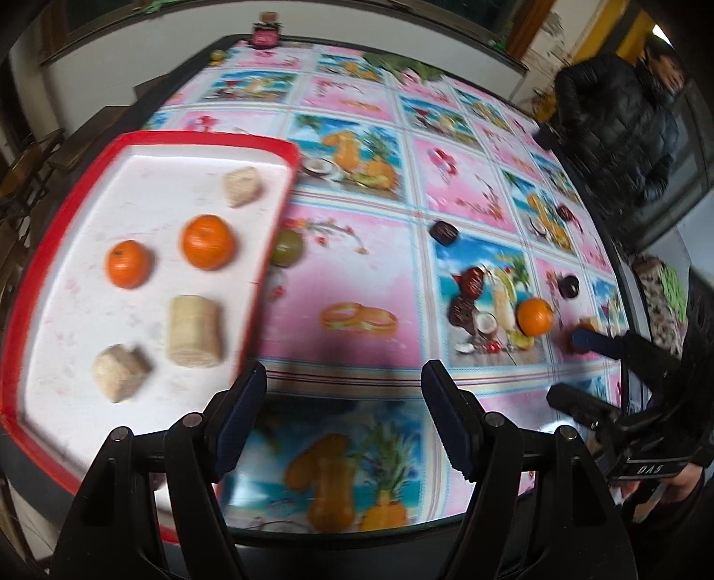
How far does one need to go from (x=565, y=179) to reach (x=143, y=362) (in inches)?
28.89

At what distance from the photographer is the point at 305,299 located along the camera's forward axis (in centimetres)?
18.6

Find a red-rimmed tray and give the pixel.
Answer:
(111, 200)

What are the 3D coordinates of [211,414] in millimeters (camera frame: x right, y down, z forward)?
(-42, 39, 75)

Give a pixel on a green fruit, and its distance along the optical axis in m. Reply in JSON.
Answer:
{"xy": [287, 248], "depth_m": 0.179}

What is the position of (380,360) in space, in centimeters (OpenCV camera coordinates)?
(2.4, 4.5, 17.8)

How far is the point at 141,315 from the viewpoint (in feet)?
0.49

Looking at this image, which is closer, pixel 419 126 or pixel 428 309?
pixel 428 309

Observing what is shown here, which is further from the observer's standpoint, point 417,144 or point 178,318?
point 417,144

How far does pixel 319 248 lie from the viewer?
0.20m

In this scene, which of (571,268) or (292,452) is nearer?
(292,452)

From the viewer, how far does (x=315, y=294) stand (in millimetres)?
189

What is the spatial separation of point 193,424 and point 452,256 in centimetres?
22.8

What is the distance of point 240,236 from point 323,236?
0.06 m

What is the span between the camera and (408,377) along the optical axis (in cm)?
17.7

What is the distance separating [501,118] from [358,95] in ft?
1.20

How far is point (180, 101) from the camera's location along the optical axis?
26.2cm

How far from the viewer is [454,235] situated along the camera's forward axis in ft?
0.73

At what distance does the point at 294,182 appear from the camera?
0.23 metres
